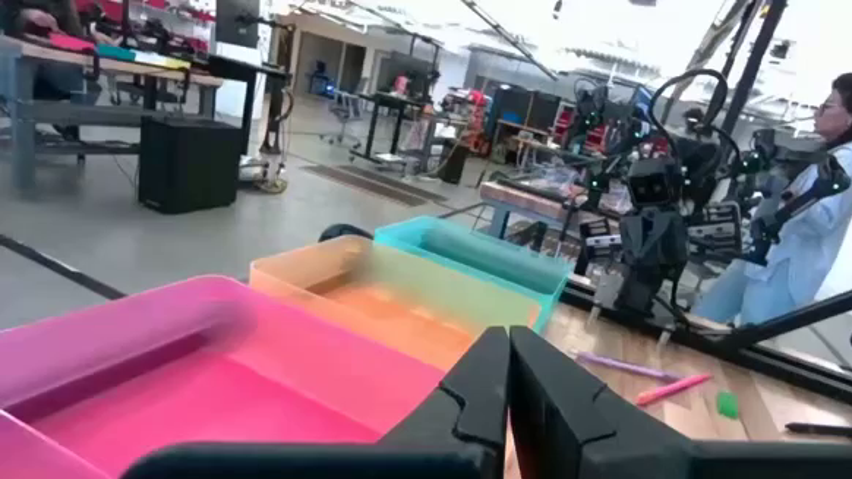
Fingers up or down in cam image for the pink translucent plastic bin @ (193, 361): Down.
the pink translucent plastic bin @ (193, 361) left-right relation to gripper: Left.
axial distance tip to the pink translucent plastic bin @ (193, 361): 9.4 in.
